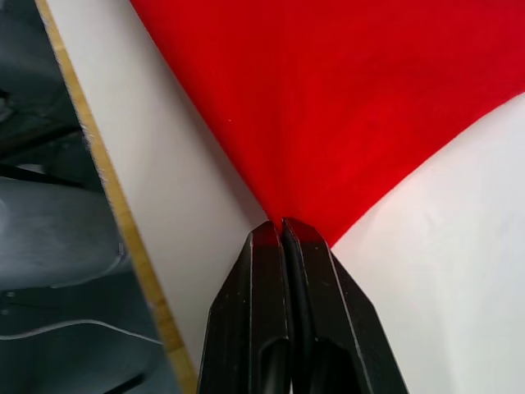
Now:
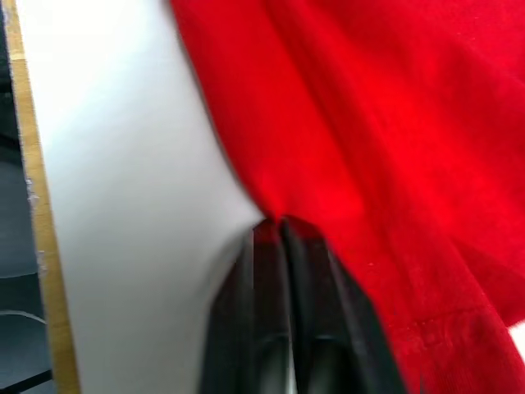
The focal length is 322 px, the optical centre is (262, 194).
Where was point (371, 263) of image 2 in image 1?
[383, 140]
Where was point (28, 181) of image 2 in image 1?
[108, 143]
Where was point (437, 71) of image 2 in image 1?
out of view
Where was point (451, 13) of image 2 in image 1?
out of view
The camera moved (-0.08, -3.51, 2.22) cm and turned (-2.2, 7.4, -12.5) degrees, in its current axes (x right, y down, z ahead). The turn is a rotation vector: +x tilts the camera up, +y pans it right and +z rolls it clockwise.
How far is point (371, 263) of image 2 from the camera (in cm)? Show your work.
Match in image 1: (383, 140)
Lens distortion: small
Corrected for the turn = (383, 140) rotated by (2.2, -7.4, 12.5) degrees = (348, 152)
Shift in y = 152 - 263 = -111 px
Pixels from centre = 152 - 194 = -42 px
Depth = (focal length * move down - pixels from centre * move ahead) / shift = (322 * (-3.51) - (-42) * 2.22) / (-111) = (-1130.22 - (-93.24)) / (-111) = -1036.98 / (-111) = 9.3 cm
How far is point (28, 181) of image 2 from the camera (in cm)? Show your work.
Match in image 1: (108, 143)
Lens distortion: small
Corrected for the turn = (108, 143) rotated by (2.2, -7.4, 12.5) degrees = (70, 86)
Shift in y = 86 - 181 = -95 px
Pixels from centre = 86 - 194 = -108 px
Depth = (focal length * move down - pixels from centre * move ahead) / shift = (322 * (-3.51) - (-108) * 2.22) / (-95) = (-1130.22 - (-239.76)) / (-95) = -890.46 / (-95) = 9.4 cm
